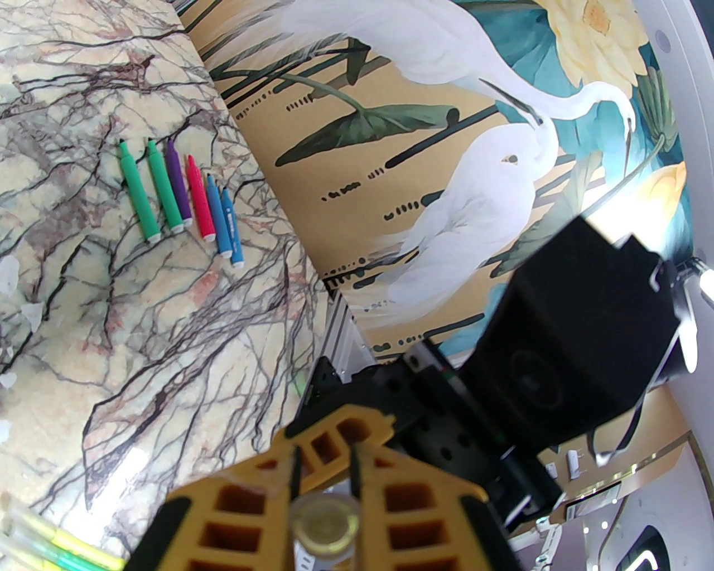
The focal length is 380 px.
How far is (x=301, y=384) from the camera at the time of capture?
0.521m

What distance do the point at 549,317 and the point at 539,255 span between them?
0.048 ft

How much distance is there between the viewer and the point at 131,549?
190 mm

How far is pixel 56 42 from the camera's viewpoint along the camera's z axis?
261mm

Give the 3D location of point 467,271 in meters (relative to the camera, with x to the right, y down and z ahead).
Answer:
(0.296, -0.005, 0.731)

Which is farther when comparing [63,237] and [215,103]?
[215,103]

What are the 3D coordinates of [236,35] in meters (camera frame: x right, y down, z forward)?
(-0.170, -0.464, 0.598)

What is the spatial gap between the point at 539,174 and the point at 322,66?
46.3 cm

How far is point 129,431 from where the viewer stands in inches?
9.75

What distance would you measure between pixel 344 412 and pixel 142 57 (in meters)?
0.532

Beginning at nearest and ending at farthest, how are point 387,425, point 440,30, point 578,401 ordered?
point 578,401 → point 387,425 → point 440,30

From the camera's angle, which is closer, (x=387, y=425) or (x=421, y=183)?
(x=387, y=425)

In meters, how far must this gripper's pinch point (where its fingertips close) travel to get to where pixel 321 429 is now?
0.030

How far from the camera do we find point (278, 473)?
72mm

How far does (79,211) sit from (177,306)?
0.462 ft

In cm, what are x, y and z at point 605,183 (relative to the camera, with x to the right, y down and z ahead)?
(59.0, -19.0, 58.4)

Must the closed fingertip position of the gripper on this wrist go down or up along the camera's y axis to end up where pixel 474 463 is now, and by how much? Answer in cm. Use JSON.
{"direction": "down", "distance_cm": 2.2}

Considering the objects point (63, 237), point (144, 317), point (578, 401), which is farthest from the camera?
point (144, 317)

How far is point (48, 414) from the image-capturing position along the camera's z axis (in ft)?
0.619

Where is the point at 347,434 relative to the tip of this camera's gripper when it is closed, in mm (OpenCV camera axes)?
(14, 12, 34)

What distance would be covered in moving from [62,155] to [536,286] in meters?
0.365

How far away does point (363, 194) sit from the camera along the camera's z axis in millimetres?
702

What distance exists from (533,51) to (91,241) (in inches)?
29.61

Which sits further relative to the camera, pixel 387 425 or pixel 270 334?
pixel 270 334

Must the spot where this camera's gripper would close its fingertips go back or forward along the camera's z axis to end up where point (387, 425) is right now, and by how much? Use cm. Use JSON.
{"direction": "forward", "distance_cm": 2.8}

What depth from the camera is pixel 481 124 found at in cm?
60.2

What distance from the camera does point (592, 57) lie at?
47.8 centimetres
